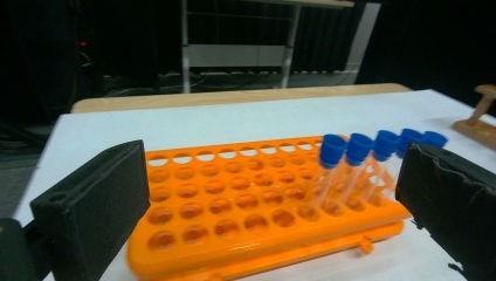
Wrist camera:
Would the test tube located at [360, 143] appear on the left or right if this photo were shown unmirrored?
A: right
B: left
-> A
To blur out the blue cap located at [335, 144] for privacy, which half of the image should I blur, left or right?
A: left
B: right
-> B
